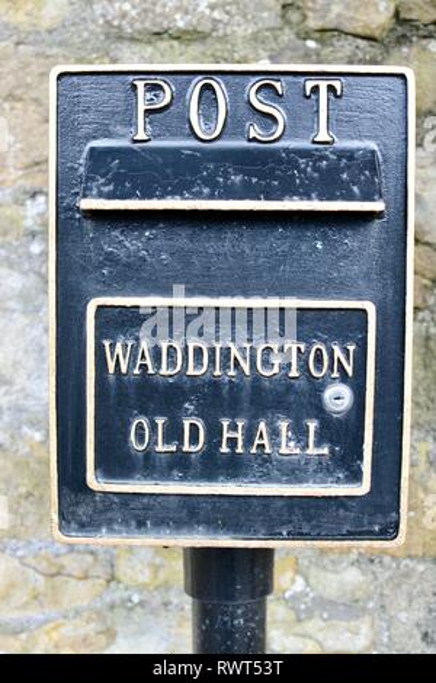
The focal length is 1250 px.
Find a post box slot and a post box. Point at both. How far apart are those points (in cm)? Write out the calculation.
Post box slot: at (231, 176), depth ≈ 87.5 cm
Post box: at (233, 305), depth ≈ 88.7 cm
Offset in the image plane ≈ 9.0 cm
Depth offset = 88.7 − 87.5 = 1.2 cm
Straight-line distance = √(offset in the image plane² + depth offset²) = √(9.0² + 1.2²) = 9.1 cm
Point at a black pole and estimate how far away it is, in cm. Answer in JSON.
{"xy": [228, 597], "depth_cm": 97.1}
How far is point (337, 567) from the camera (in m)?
1.153
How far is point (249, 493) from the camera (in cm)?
90.0
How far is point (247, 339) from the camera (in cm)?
89.3
